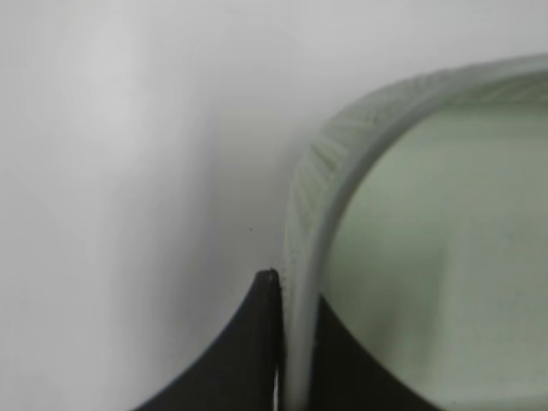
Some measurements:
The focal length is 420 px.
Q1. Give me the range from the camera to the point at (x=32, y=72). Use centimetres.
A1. 20.6 centimetres.

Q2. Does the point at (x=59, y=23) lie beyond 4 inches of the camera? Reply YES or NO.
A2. YES.

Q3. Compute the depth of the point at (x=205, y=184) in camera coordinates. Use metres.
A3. 0.238 metres.

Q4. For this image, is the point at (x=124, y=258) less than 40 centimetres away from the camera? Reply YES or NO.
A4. YES.

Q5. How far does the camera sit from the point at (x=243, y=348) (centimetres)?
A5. 8.0 centimetres.

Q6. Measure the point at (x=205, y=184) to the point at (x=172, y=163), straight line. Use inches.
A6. 0.9 inches.

